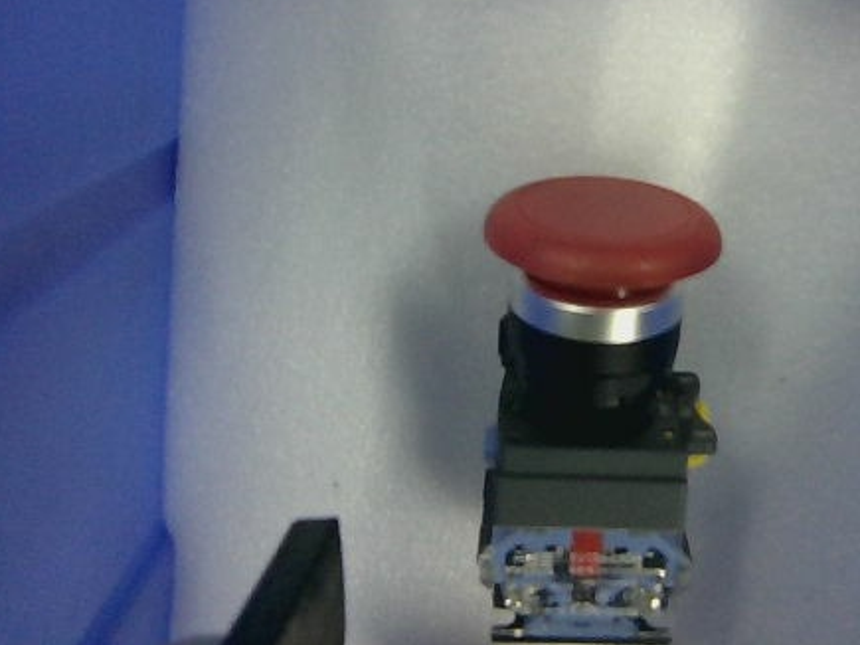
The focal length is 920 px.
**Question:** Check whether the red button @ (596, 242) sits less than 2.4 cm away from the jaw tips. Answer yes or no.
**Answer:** No

